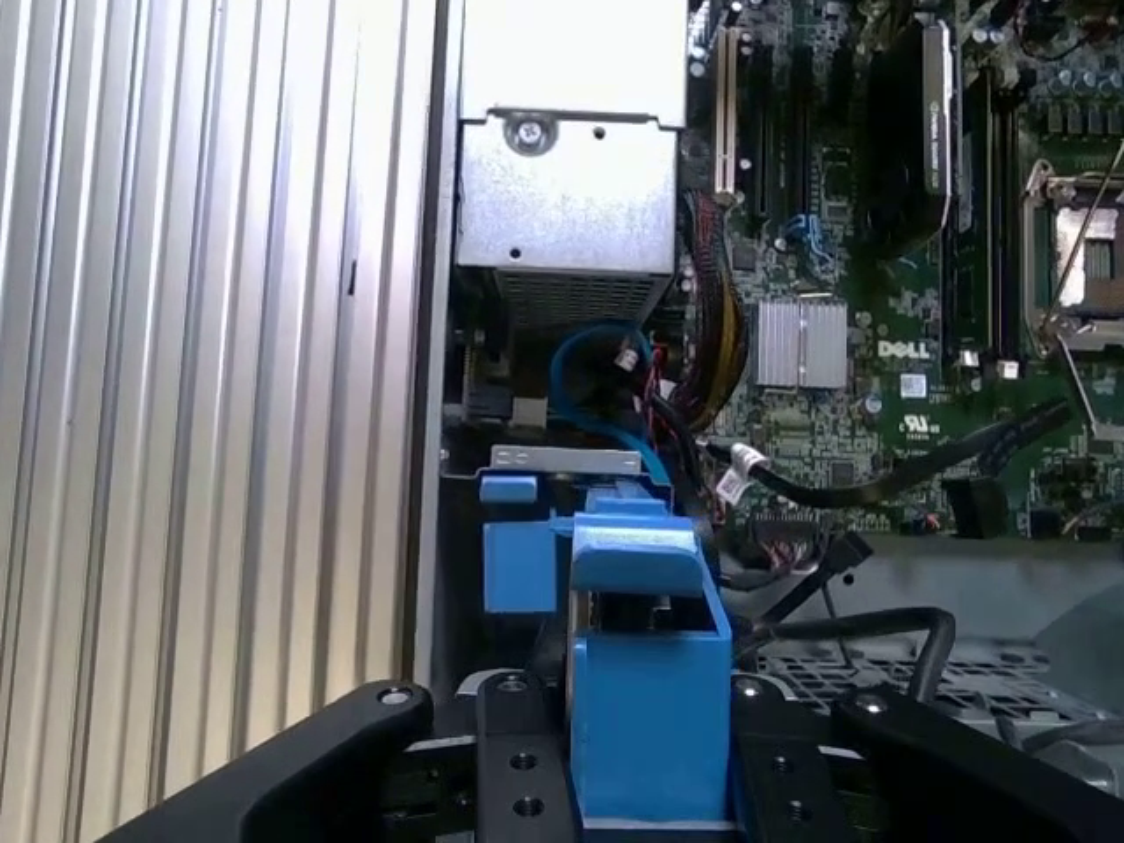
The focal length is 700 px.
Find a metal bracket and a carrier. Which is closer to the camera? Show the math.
Metal bracket: at (564, 461), depth ≈ 20.4 cm
Carrier: at (648, 685), depth ≈ 10.1 cm
Compare the depths: 10.1 < 20.4
Closer: carrier
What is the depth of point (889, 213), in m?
0.30
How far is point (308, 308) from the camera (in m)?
0.36
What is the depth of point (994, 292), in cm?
33.2
